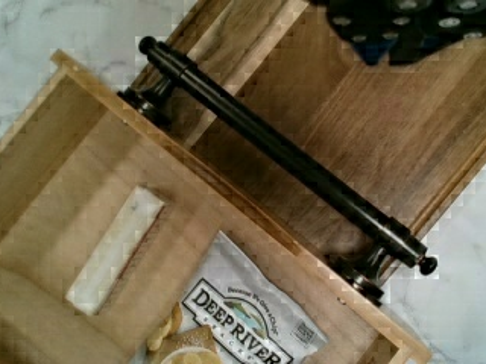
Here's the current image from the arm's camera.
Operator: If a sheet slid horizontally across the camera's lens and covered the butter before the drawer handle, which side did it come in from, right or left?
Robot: Left
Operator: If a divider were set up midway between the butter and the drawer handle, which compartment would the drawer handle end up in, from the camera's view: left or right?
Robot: Right
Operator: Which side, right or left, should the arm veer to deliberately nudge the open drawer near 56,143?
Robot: Left
